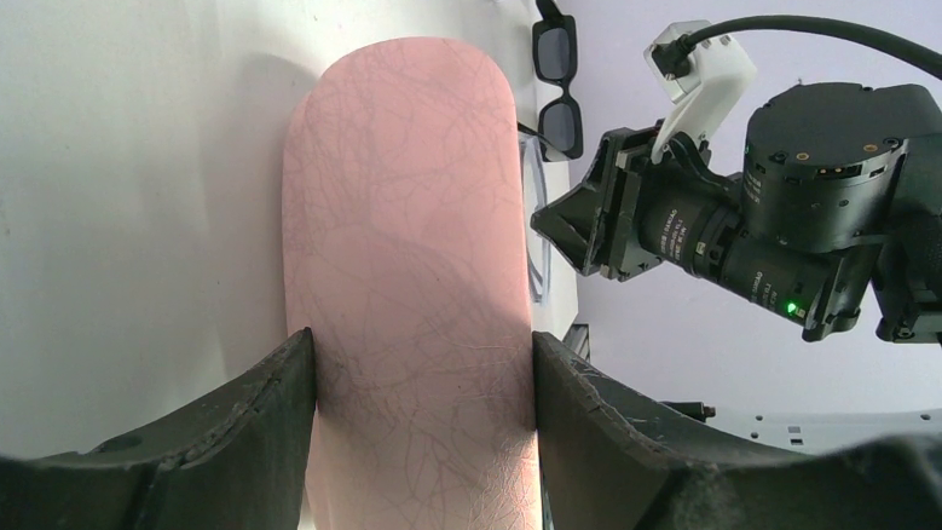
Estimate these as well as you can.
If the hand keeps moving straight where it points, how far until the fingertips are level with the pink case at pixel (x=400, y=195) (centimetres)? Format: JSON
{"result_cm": 2}
